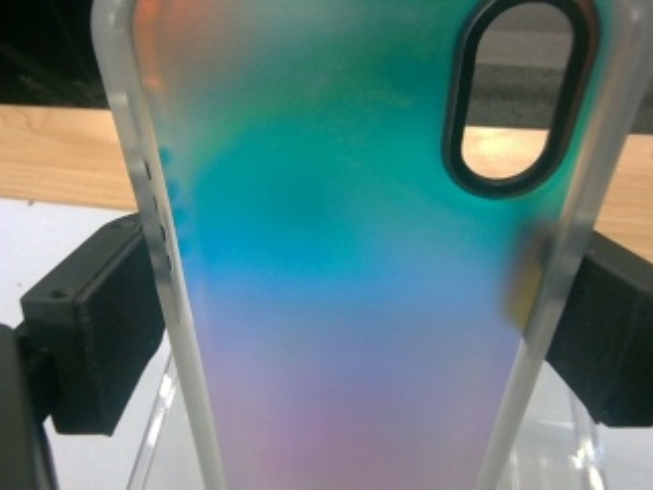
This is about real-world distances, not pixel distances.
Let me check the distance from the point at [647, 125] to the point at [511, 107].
roughly 33.1 cm

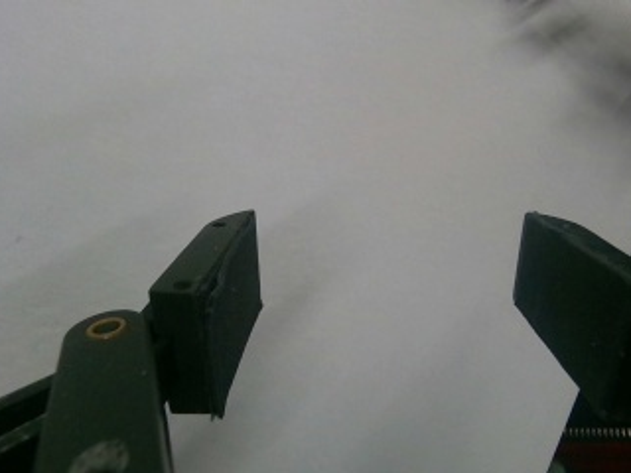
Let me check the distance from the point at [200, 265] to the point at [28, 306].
roughly 8.3 cm

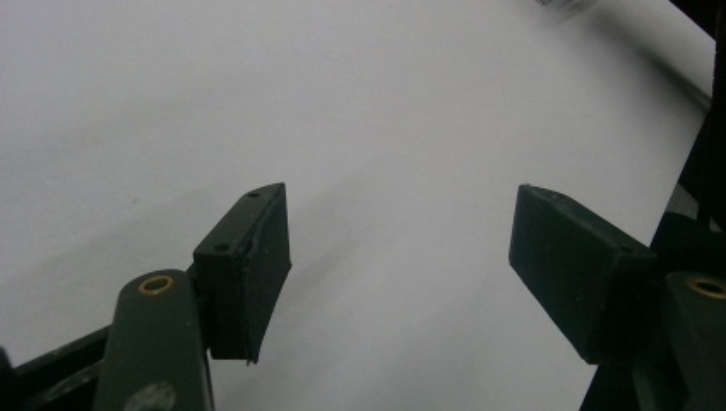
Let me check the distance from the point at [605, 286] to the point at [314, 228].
roughly 11.1 cm

